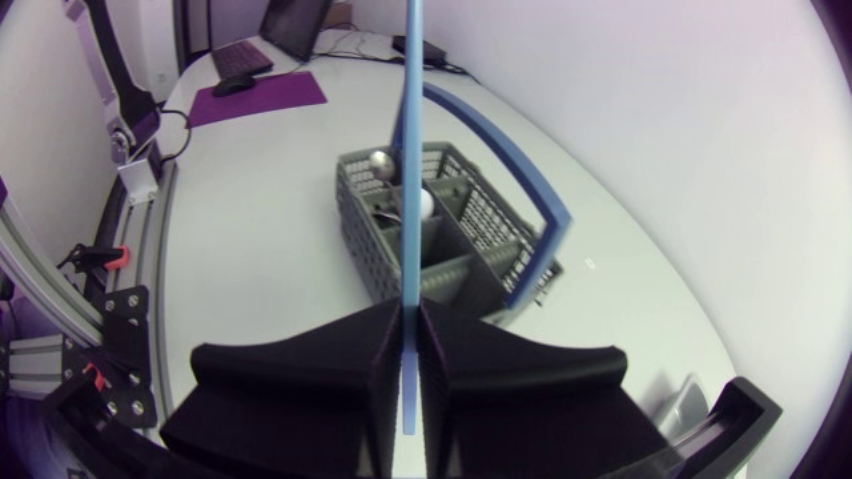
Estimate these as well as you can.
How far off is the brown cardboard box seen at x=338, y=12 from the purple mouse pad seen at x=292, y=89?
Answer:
They're about 1619 millimetres apart.
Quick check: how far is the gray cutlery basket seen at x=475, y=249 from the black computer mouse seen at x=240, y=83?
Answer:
It comes to 743 millimetres.
